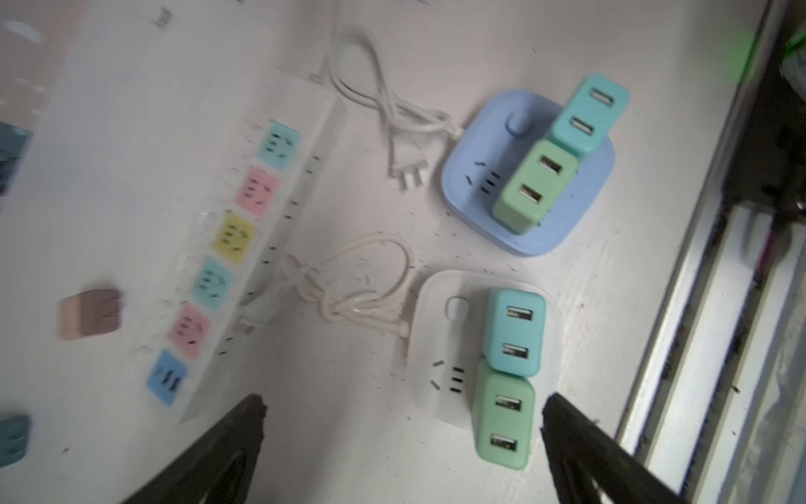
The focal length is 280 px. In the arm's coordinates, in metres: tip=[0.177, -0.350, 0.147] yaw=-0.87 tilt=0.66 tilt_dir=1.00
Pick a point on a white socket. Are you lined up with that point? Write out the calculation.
White socket: pixel (432, 341)
Where the gripper would land if lowered straight down: (434, 347)
Error right in the image ≈ -0.002 m
Error up in the image ≈ 0.004 m
Image right, in the arm's axes = (cos(yaw), sin(yaw)) = (cos(-0.87), sin(-0.87)) = (0.645, -0.764)
Image up, in the arm's axes = (-sin(yaw), cos(yaw)) = (0.764, 0.645)
Move = error right * image right + error up * image up = -0.002 * (0.645, -0.764) + 0.004 * (0.764, 0.645) = (0.002, 0.004) m
New position = tip + move = (0.177, -0.350) + (0.002, 0.004) = (0.179, -0.346) m
Distance to move = sqrt(0.002^2 + 0.004^2) = 0.004 m
Lined up (within 0.02 m)? 0.004 < 0.02, so yes
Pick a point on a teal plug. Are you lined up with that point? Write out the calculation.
Teal plug: pixel (514, 332)
Where the gripper would land if lowered straight down: (434, 347)
Error right in the image ≈ 0.048 m
Error up in the image ≈ 0.017 m
Image right, in the arm's axes = (cos(yaw), sin(yaw)) = (cos(-0.87), sin(-0.87)) = (0.645, -0.764)
Image up, in the arm's axes = (-sin(yaw), cos(yaw)) = (0.764, 0.645)
Move = error right * image right + error up * image up = 0.048 * (0.645, -0.764) + 0.017 * (0.764, 0.645) = (0.044, -0.026) m
New position = tip + move = (0.177, -0.350) + (0.044, -0.026) = (0.221, -0.376) m
Distance to move = sqrt(0.044^2 + (-0.026)^2) = 0.051 m
Lined up (within 0.02 m)? 0.051 >= 0.02, so no
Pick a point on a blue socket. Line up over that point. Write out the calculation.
Blue socket: pixel (485, 144)
Where the gripper would land if lowered straight down: (434, 347)
Error right in the image ≈ 0.042 m
Error up in the image ≈ 0.136 m
Image right, in the arm's axes = (cos(yaw), sin(yaw)) = (cos(-0.87), sin(-0.87)) = (0.645, -0.764)
Image up, in the arm's axes = (-sin(yaw), cos(yaw)) = (0.764, 0.645)
Move = error right * image right + error up * image up = 0.042 * (0.645, -0.764) + 0.136 * (0.764, 0.645) = (0.131, 0.056) m
New position = tip + move = (0.177, -0.350) + (0.131, 0.056) = (0.308, -0.294) m
Distance to move = sqrt(0.131^2 + 0.056^2) = 0.142 m
Already lined up (within 0.02 m)? 0.142 >= 0.02, so no
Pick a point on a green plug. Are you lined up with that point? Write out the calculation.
Green plug: pixel (503, 419)
Where the gripper would land if lowered straight down: (434, 347)
Error right in the image ≈ 0.040 m
Error up in the image ≈ -0.023 m
Image right, in the arm's axes = (cos(yaw), sin(yaw)) = (cos(-0.87), sin(-0.87)) = (0.645, -0.764)
Image up, in the arm's axes = (-sin(yaw), cos(yaw)) = (0.764, 0.645)
Move = error right * image right + error up * image up = 0.040 * (0.645, -0.764) + (-0.023) * (0.764, 0.645) = (0.008, -0.045) m
New position = tip + move = (0.177, -0.350) + (0.008, -0.045) = (0.185, -0.395) m
Distance to move = sqrt(0.008^2 + (-0.045)^2) = 0.046 m
Lined up (within 0.02 m)? 0.046 >= 0.02, so no
